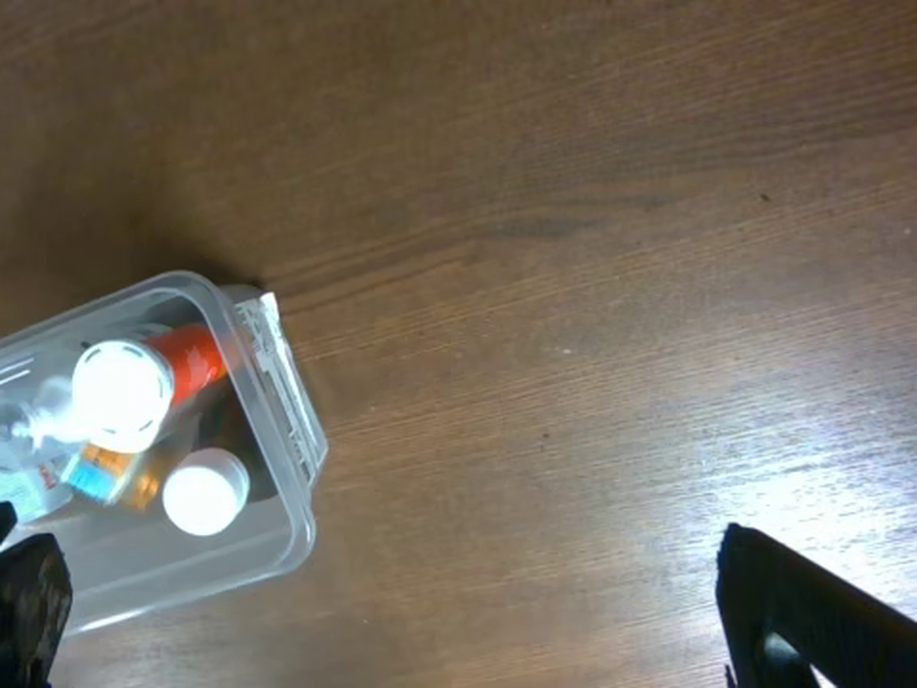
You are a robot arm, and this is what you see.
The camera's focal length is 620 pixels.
[INFO] fingertip plane to the white cap @ column 207, row 488 (cm): 12.2
[INFO] the white cap @ column 207, row 488 L/R: left
